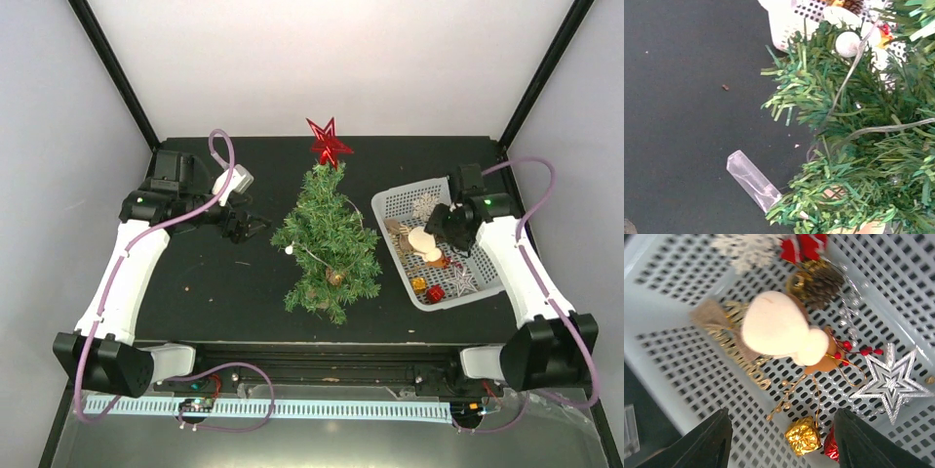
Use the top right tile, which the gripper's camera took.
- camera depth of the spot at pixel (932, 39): 12.8 cm.
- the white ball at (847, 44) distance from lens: 20.0 cm.
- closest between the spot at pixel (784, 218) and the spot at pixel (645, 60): The spot at pixel (784, 218).
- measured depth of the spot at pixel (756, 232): 36.1 cm.
